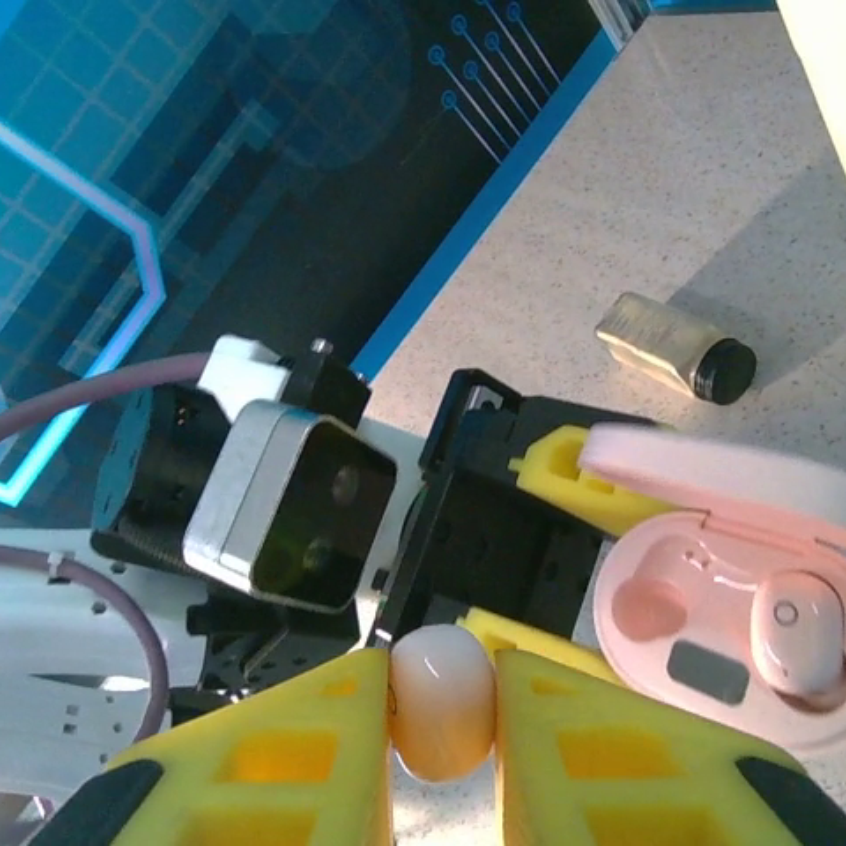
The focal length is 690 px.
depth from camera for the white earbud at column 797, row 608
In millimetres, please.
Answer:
I'd say 122 mm.
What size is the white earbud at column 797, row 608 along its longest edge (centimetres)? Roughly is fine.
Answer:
That's around 2 cm.
